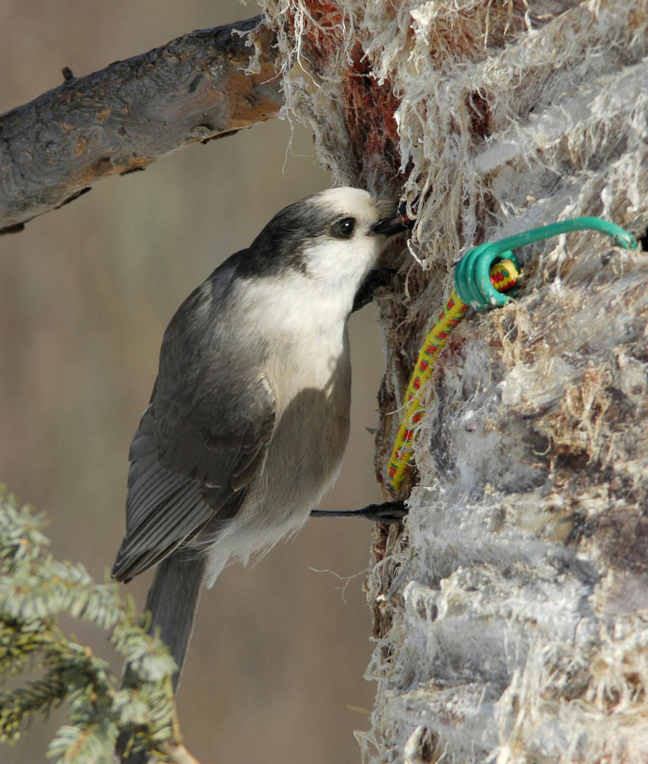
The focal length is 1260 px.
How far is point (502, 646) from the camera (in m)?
0.414
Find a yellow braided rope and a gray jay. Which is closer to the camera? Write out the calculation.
Yellow braided rope: pixel (426, 365), depth ≈ 48.6 cm
Gray jay: pixel (250, 402), depth ≈ 59.7 cm
Depths: 48.6 < 59.7
Closer to the camera: yellow braided rope
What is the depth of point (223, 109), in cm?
61.7
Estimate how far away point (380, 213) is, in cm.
57.4
